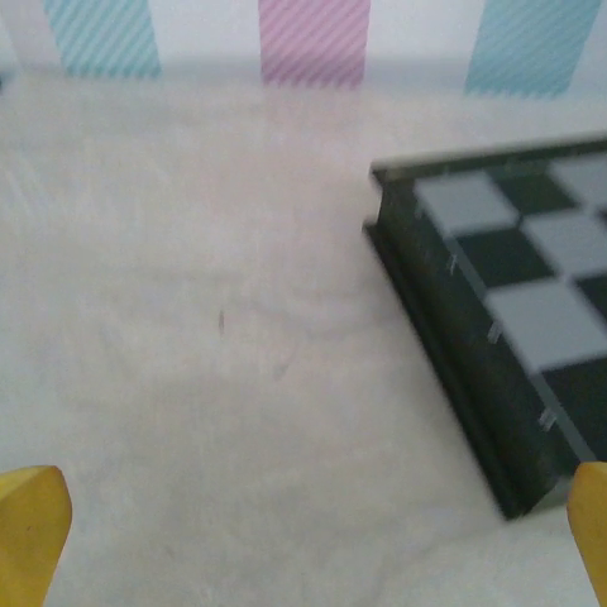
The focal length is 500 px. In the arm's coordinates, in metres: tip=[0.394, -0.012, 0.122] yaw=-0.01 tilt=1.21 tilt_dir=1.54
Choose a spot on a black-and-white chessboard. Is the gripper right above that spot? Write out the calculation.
Black-and-white chessboard: at (587, 291)
Spot straight below the gripper: below the picture
Error right in the picture ≈ 0.123 m
Error up in the picture ≈ 0.113 m
Picture right, in the arm's axes = (cos(yaw), sin(yaw)) = (cos(-0.01), sin(-0.01)) = (1.000, -0.010)
Picture up, in the arm's axes = (-sin(yaw), cos(yaw)) = (0.010, 1.000)
Move = error right × picture right + error up × picture up = 0.123 × (1.000, -0.010) + 0.113 × (0.010, 1.000) = (0.124, 0.112) m
Goal = tip + move = (0.394, -0.012) + (0.124, 0.112) = (0.518, 0.100) m
Distance to move = √(0.124² + 0.112²) = 0.167 m
Lined up (within 0.02 m)? 0.167 ≥ 0.02, so no
